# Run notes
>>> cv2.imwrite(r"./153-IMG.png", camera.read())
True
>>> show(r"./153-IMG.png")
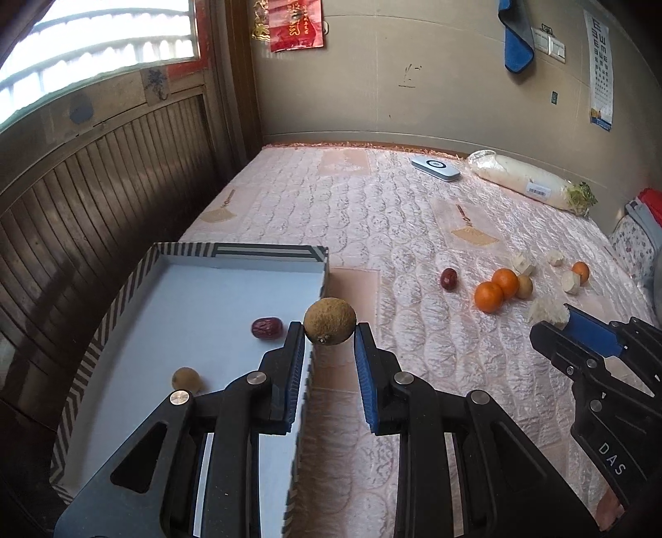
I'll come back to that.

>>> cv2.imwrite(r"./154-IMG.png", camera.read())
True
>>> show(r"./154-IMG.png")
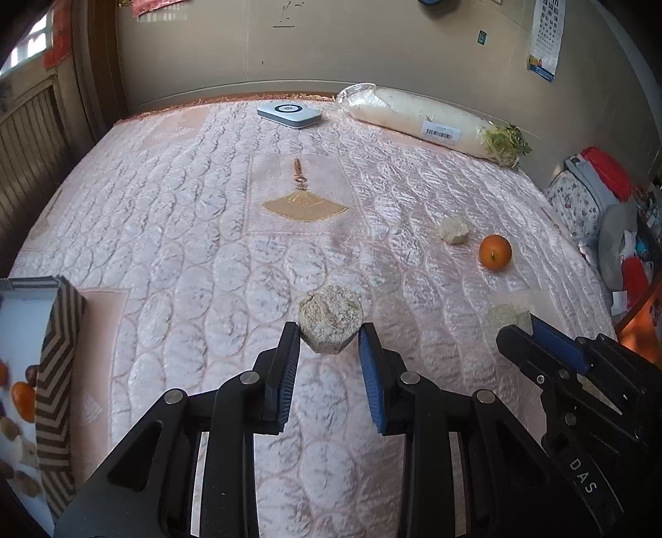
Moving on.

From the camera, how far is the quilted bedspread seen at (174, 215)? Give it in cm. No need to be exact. 20
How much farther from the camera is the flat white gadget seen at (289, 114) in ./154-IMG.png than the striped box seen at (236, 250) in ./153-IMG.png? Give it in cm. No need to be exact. 5
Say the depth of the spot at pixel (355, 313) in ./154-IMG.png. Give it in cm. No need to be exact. 12
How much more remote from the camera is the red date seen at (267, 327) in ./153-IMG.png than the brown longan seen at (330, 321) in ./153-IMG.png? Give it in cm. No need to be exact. 9
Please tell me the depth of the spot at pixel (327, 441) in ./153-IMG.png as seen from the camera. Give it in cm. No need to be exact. 15
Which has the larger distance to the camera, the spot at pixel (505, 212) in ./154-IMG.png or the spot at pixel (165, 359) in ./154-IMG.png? spot at pixel (505, 212) in ./154-IMG.png
